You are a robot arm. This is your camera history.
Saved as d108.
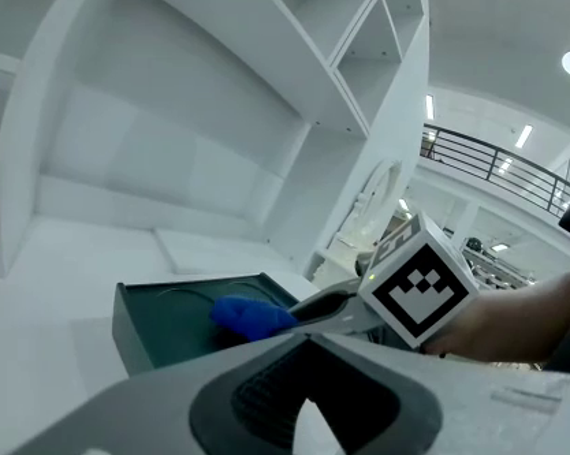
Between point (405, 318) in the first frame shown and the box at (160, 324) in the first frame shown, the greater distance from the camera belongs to the box at (160, 324) in the first frame shown.
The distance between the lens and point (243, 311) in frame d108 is 20.5 cm.
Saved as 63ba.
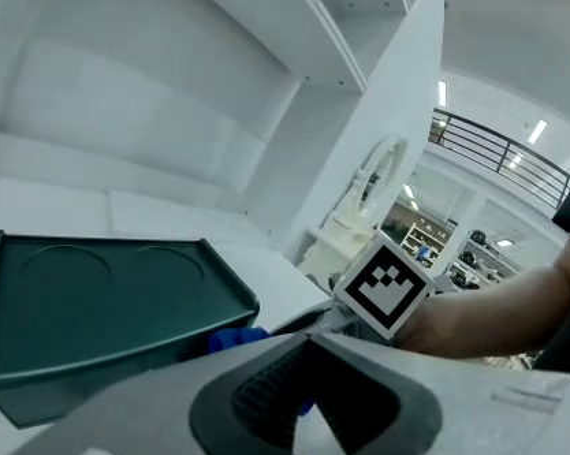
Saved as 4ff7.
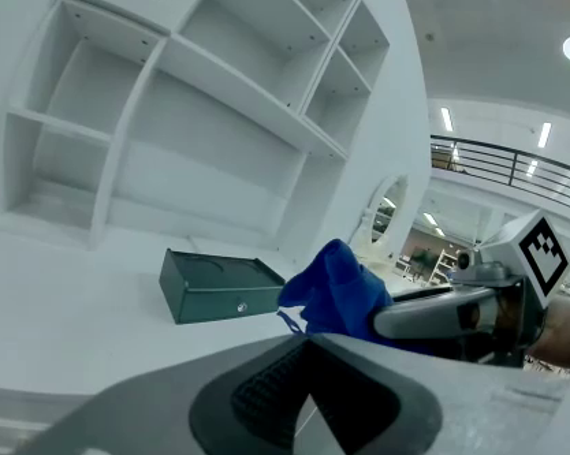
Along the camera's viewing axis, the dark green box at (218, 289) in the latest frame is 35.4 cm out.
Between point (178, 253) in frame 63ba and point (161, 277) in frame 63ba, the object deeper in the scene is point (178, 253) in frame 63ba.
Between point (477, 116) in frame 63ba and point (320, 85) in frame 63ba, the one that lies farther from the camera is point (477, 116) in frame 63ba.
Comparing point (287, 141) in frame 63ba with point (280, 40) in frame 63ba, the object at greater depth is point (287, 141) in frame 63ba.
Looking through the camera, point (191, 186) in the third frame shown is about 72.3 cm away.
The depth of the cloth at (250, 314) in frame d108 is 20.1 cm.
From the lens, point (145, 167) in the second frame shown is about 45.0 cm away.
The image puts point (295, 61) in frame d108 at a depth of 38.0 cm.
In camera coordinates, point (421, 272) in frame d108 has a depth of 11.8 cm.
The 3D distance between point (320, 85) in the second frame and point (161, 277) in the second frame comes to 64.0 cm.
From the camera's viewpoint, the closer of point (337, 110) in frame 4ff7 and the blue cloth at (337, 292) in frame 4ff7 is the blue cloth at (337, 292) in frame 4ff7.
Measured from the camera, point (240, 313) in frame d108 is 20.2 cm away.
